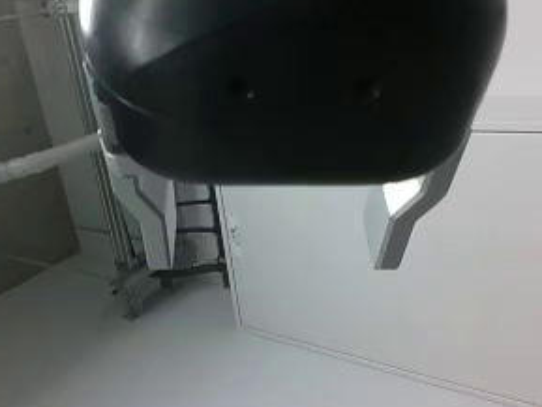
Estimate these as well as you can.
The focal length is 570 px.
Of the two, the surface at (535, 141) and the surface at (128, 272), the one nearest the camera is the surface at (535, 141).
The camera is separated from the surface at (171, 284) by 2.21 m.
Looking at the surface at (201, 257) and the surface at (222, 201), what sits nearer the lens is the surface at (222, 201).
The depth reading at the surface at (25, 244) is 2.39 m.
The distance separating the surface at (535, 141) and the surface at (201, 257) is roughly 1.30 m.
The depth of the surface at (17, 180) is 2.33 m.
